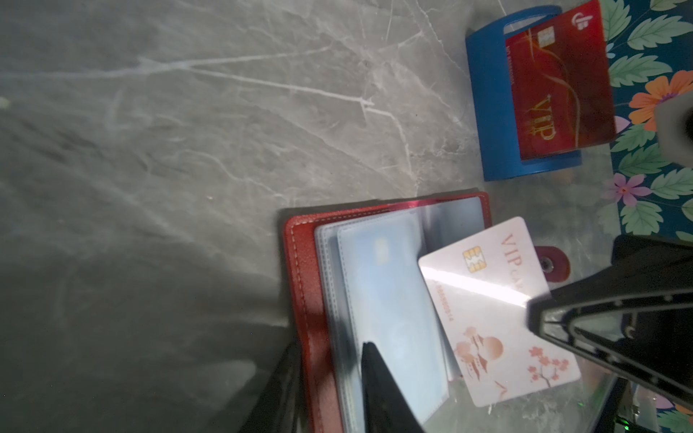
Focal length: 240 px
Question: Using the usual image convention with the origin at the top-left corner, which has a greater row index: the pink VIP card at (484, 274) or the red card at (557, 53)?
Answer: the pink VIP card

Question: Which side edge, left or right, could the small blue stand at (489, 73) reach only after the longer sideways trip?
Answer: left

